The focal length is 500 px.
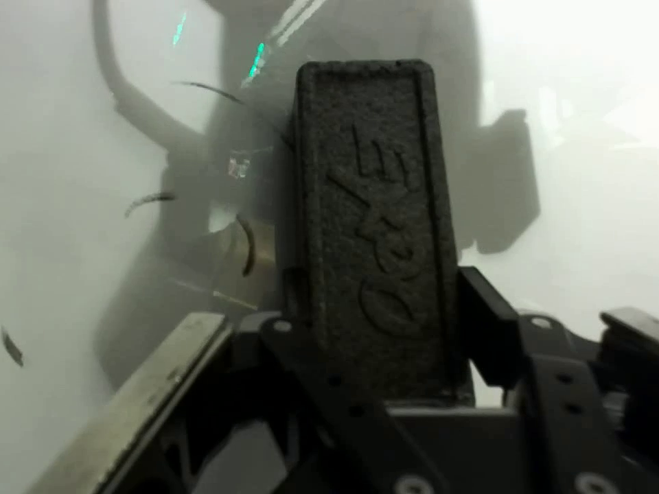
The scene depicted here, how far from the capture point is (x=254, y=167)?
191 mm

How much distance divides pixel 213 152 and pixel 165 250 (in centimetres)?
4.1

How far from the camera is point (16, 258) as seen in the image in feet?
0.549

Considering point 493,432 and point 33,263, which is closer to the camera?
point 493,432

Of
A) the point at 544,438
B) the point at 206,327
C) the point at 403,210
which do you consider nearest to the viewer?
the point at 544,438

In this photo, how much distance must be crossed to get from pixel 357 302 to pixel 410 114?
0.218ft

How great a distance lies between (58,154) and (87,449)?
129 mm

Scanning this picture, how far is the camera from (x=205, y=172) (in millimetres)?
187

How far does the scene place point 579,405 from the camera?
93 mm

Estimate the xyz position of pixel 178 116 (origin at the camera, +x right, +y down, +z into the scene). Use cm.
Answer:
(-5.7, -4.9, 18.7)

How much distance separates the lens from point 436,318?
153 mm

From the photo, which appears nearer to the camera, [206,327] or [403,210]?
[206,327]

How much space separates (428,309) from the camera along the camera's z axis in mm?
153

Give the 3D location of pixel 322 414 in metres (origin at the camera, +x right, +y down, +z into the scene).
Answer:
(-0.001, 0.029, 0.086)

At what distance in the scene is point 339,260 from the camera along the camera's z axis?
0.504ft

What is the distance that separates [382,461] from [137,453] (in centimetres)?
4.0

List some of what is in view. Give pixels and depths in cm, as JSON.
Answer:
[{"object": "dark grey block eraser", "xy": [371, 199], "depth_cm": 16.0}, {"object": "drawing", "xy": [250, 245], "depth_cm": 18.5}]

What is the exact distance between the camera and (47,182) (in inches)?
6.80
